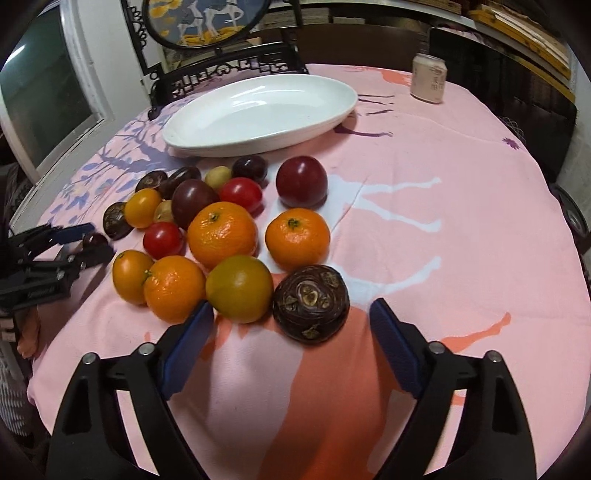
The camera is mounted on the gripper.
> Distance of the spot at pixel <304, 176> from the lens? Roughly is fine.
That's 6 inches.
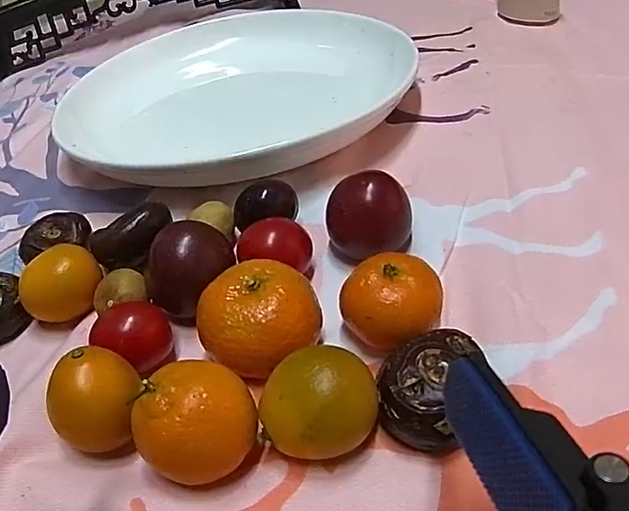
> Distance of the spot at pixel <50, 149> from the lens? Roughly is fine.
That's 14 inches.
